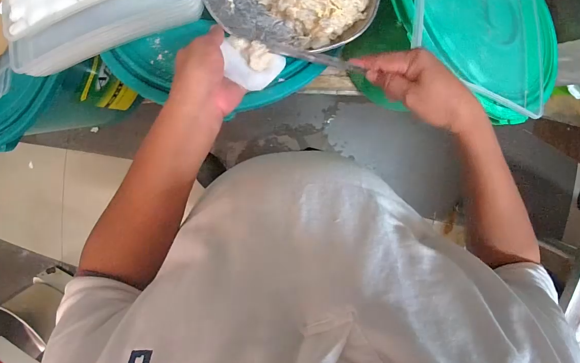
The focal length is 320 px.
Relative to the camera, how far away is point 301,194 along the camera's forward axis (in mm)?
277

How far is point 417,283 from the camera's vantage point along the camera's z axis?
0.657 ft

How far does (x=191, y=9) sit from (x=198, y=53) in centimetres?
14.1

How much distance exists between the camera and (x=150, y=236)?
0.283m

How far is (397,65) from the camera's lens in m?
0.308

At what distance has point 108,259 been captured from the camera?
0.272 meters

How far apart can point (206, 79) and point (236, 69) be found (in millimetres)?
78

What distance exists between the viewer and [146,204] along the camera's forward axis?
0.283 metres

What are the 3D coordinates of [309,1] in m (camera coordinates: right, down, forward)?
(0.034, -0.248, 0.383)

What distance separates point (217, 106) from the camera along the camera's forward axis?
311mm

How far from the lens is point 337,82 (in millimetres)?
987

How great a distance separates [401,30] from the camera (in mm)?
473

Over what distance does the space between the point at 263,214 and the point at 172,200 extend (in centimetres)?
10.3

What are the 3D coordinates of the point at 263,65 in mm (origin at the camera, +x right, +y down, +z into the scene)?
(-29, -142, 365)

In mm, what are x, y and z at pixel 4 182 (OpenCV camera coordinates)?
(-1647, -37, 1262)

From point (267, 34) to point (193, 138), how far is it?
0.726 feet
